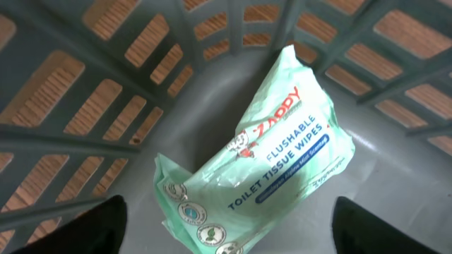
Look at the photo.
| distance, fingertips to the green packet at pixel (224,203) | 0.014 metres. |
